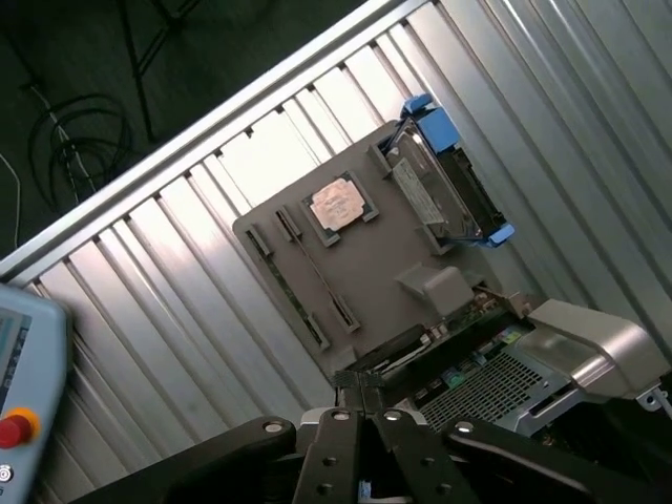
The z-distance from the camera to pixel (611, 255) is 445 millimeters.
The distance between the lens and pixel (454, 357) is 432 millimeters.
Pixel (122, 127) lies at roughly 1268 millimeters from the camera.
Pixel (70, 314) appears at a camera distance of 426 millimeters.
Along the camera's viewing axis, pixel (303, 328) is 421 millimeters out.
